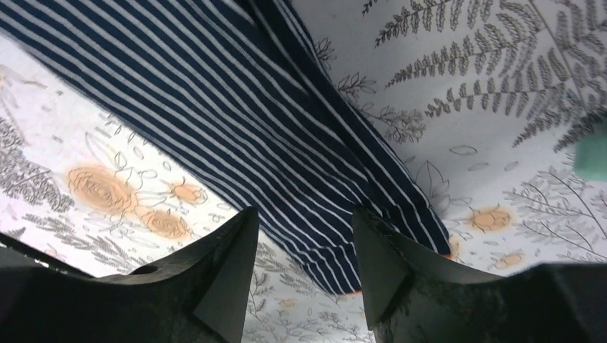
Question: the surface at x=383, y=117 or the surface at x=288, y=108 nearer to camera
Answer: surface at x=288, y=108

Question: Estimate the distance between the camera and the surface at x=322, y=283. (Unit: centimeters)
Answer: 17.9

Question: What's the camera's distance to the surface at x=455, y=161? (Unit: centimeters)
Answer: 14.9

